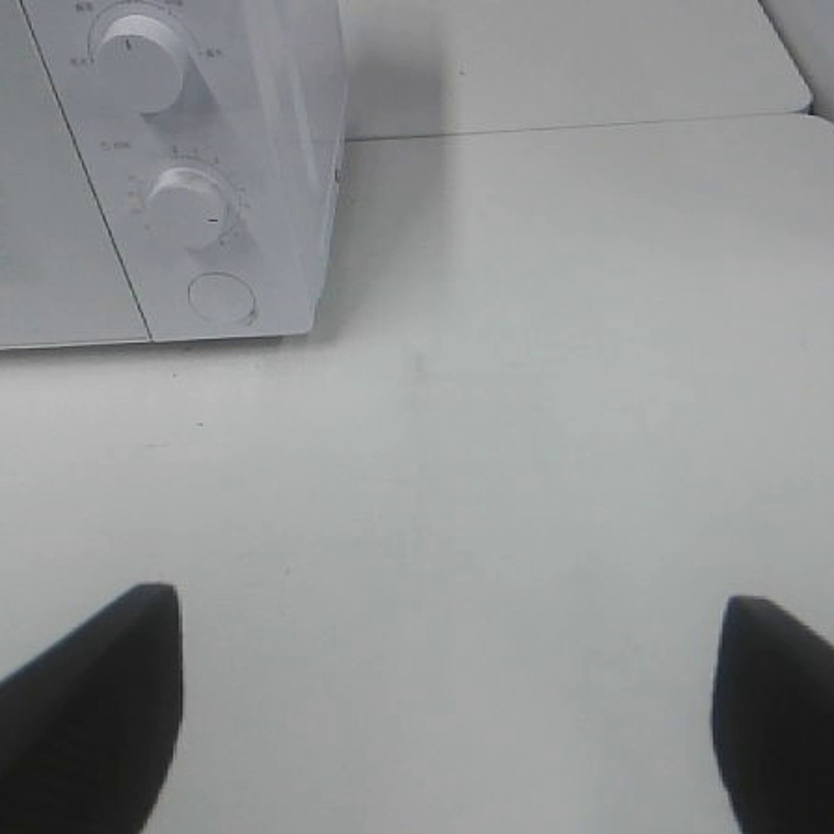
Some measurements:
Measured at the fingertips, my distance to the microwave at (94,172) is 40 cm.
